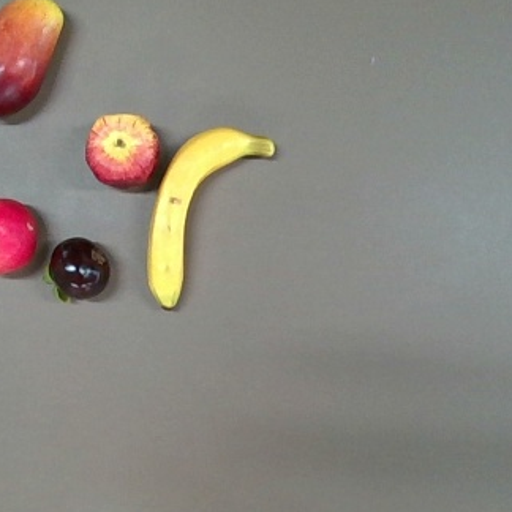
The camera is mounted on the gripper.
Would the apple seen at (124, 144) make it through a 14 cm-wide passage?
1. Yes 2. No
1
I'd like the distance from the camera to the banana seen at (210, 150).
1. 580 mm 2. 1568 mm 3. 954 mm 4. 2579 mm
1
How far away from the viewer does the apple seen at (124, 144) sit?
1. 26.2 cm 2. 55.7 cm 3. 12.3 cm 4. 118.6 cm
2
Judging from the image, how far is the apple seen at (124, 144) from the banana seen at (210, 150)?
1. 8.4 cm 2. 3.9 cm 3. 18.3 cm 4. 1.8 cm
1
